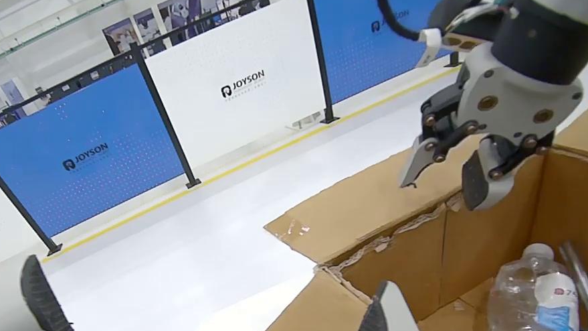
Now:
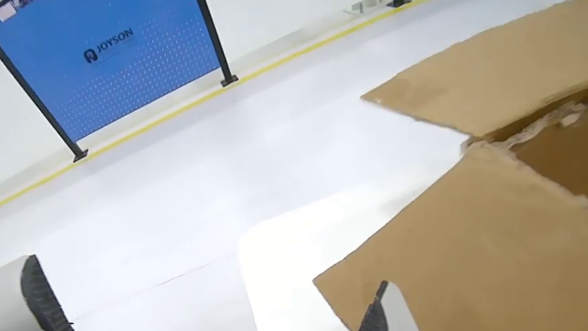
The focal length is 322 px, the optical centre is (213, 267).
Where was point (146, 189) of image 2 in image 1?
[118, 280]
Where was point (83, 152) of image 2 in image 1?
[58, 246]
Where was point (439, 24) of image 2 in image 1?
[363, 136]
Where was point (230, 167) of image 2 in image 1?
[196, 259]
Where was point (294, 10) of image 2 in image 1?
[245, 128]
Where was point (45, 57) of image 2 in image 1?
[26, 165]
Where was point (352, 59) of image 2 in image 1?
[295, 165]
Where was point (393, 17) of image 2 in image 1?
[326, 131]
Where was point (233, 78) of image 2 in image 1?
[197, 181]
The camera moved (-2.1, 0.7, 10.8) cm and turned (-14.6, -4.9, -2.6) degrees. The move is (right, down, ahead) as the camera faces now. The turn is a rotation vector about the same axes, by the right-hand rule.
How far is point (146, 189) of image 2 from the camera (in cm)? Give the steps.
Match in image 1: (118, 280)
Lens distortion: small
Without the rotation = (118, 280) rotated by (14.6, 4.9, 2.6) degrees = (147, 194)
Shift in y = 194 - 189 = 5 px, too small to triangulate
Estimated depth ≈ 196.7 cm
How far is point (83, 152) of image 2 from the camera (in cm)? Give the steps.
Match in image 1: (58, 246)
Lens distortion: small
Without the rotation = (58, 246) rotated by (14.6, 4.9, 2.6) degrees = (87, 156)
Shift in x = 87 - 83 = 4 px, too small to triangulate
Estimated depth ≈ 273.9 cm
